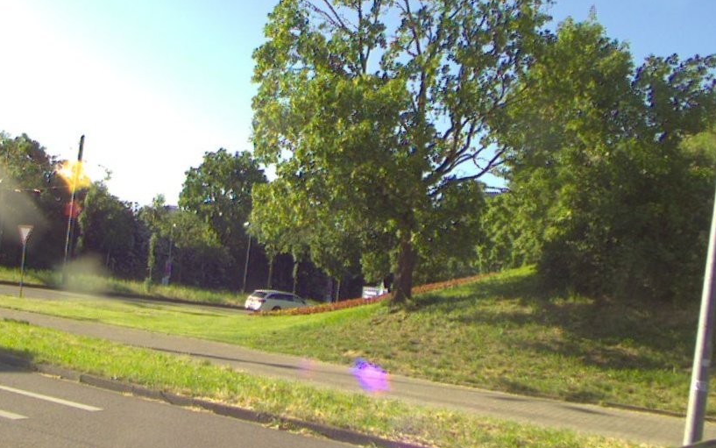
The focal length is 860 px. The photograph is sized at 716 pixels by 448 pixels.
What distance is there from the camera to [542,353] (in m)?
19.5

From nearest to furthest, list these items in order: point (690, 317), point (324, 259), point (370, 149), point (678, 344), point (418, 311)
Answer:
point (678, 344), point (690, 317), point (370, 149), point (418, 311), point (324, 259)

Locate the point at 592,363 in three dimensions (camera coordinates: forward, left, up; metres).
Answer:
(18.70, -4.64, -2.76)

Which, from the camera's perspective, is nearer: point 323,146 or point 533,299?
point 323,146

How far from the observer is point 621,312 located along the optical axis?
70.3 feet

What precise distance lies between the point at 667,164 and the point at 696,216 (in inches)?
58.9

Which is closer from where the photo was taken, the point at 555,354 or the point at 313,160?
the point at 555,354

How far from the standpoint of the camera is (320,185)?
20.9 meters

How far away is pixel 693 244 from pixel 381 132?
24.4ft

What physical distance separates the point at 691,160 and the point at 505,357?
29.9 feet

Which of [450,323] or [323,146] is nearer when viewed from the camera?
[323,146]

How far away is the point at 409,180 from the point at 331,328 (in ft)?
18.9

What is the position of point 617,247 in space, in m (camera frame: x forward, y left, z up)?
(22.56, -6.07, -0.61)

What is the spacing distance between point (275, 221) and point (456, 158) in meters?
5.72

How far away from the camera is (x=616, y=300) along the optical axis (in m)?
21.6

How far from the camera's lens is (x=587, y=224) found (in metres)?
23.1

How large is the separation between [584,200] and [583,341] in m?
4.97

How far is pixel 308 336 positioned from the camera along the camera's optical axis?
79.4 feet

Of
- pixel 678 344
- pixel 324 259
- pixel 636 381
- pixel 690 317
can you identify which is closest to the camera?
pixel 636 381

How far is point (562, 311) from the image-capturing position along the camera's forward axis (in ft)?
72.4

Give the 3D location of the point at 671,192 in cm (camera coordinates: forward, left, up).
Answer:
(2193, -704, 64)

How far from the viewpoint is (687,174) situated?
22.1 metres

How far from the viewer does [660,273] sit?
849 inches
